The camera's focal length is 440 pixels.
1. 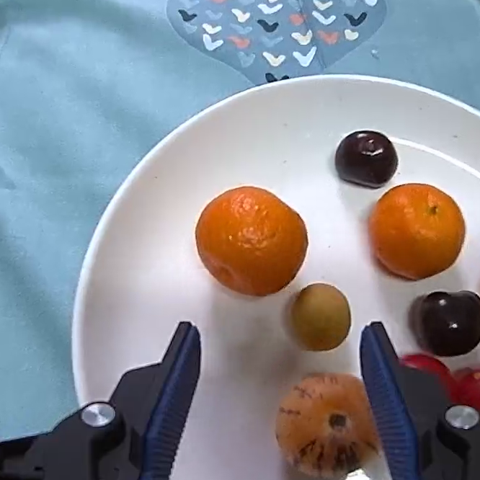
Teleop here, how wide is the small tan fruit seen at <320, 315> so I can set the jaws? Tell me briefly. Somewhere near 2.5 centimetres.
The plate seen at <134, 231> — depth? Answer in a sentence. It's about 18.8 centimetres away.
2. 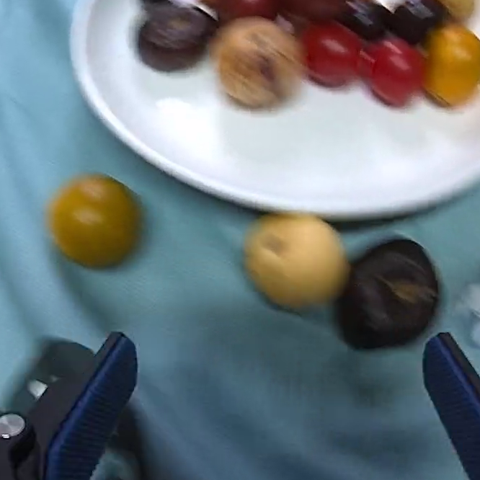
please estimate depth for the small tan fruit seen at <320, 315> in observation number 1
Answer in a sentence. That's 17.3 centimetres.
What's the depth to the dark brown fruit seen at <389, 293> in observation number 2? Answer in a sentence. It's about 17.1 centimetres away.
